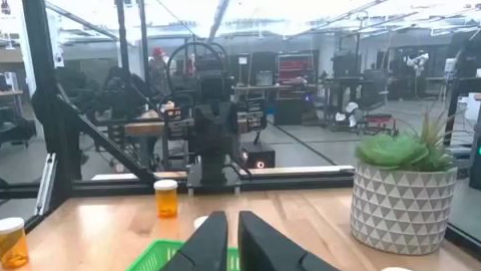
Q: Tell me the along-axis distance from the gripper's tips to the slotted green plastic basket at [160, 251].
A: 252 mm
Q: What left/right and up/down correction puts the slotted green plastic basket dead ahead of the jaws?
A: Left by 63 mm, down by 174 mm
